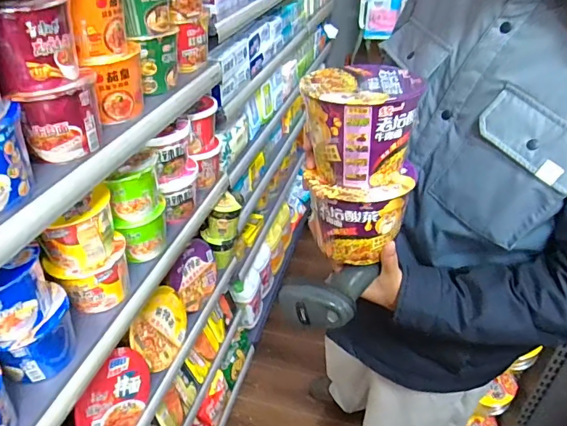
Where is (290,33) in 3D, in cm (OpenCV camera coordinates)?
(2.5, -60.6, 148.8)

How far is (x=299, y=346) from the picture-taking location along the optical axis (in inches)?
71.10

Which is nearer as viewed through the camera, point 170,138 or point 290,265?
point 170,138

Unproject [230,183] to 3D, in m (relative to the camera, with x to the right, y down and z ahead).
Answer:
(-0.142, -0.078, 1.187)

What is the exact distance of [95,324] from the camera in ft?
2.52

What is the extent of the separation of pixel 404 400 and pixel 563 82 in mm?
565

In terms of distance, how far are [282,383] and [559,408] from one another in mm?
884

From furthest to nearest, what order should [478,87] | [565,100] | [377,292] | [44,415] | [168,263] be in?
[168,263]
[44,415]
[377,292]
[478,87]
[565,100]

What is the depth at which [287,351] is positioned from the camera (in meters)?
1.81

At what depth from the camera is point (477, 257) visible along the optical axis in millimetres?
577

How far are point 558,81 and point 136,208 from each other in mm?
675

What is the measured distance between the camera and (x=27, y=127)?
0.58m

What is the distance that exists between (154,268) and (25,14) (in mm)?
519

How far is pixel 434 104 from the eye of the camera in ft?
1.83

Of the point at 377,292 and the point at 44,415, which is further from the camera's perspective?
the point at 44,415

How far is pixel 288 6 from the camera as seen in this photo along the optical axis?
4.818 ft

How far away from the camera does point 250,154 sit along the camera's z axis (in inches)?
52.59

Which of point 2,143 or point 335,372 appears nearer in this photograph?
point 2,143

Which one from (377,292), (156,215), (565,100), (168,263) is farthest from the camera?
(168,263)

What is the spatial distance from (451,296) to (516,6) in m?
0.34

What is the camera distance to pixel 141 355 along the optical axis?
3.072 ft

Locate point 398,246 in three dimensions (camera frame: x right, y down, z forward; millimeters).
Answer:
(163, 47, 616)

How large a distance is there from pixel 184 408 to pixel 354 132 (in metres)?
0.99
